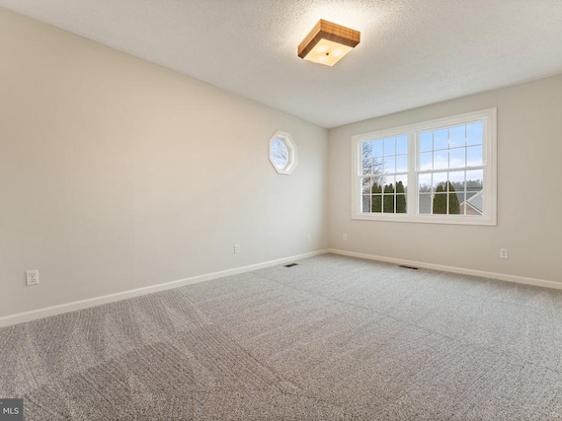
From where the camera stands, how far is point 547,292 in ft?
10.1

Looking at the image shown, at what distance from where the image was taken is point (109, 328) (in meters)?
2.05

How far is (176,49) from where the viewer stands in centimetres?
262

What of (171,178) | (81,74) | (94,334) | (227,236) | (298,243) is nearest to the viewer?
(94,334)

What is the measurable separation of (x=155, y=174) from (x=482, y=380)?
3.27 metres

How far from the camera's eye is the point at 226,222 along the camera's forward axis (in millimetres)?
3605

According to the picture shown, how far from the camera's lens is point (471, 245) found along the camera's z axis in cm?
381

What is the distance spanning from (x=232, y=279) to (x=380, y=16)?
3207mm

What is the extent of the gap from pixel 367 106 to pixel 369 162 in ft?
3.66

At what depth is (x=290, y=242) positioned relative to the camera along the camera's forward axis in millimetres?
4593

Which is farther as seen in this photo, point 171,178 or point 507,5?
point 171,178

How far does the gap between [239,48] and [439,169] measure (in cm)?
343

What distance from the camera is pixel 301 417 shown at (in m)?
1.24

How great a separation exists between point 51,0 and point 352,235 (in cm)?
495

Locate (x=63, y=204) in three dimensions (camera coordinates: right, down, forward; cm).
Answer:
(-201, -5, 230)

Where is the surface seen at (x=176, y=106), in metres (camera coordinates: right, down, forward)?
(-1.27, -1.25, 3.06)

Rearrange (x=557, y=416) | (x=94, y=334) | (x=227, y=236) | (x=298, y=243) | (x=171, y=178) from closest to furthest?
(x=557, y=416) < (x=94, y=334) < (x=171, y=178) < (x=227, y=236) < (x=298, y=243)

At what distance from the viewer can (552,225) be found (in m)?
3.25

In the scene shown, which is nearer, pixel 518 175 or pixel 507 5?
pixel 507 5

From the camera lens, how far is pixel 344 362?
5.53ft

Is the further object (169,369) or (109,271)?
(109,271)

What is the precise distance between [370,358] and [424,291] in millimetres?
1703

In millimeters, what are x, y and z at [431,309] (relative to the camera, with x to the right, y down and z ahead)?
(1453, 960, 2567)
